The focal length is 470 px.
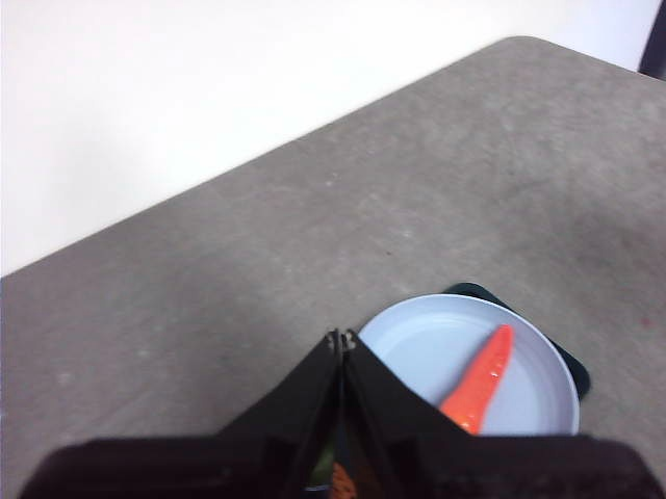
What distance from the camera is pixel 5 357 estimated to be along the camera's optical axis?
512 millimetres

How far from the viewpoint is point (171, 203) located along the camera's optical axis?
2.211 ft

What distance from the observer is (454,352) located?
1.550ft

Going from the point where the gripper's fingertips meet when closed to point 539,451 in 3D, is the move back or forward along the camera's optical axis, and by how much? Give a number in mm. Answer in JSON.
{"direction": "back", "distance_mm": 78}

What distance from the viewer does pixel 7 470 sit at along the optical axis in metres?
0.425

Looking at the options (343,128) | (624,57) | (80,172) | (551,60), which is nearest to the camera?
(80,172)

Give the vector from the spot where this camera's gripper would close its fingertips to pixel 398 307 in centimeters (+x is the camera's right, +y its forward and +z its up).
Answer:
(6.1, 36.6, -3.4)

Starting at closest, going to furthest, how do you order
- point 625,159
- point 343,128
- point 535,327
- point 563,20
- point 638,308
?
point 535,327
point 638,308
point 625,159
point 343,128
point 563,20

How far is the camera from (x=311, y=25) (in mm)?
652

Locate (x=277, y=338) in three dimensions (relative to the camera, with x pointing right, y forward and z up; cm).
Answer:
(-6.8, 50.3, -9.4)

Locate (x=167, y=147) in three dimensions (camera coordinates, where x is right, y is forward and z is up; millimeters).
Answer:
(-229, 624, 136)

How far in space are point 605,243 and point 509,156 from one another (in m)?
0.192

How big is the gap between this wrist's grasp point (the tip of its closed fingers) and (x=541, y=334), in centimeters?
38.1

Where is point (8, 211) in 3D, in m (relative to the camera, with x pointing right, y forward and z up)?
(-0.381, 0.544, 0.044)

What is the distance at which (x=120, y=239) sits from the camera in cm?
62.9

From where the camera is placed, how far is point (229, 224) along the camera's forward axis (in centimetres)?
63.5

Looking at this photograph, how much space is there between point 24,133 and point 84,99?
0.236 ft

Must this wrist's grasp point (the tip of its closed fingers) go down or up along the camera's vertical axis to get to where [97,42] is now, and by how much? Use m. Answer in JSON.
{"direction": "up", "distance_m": 0.247}

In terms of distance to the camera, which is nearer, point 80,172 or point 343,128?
point 80,172

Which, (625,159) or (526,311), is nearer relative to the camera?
(526,311)

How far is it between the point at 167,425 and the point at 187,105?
1.271 ft

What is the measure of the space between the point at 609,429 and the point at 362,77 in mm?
595

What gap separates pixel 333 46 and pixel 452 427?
27.43 inches

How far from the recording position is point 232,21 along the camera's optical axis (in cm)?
57.9

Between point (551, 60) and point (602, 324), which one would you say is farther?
point (551, 60)

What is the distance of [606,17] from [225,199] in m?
0.932

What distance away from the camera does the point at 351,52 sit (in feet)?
2.374
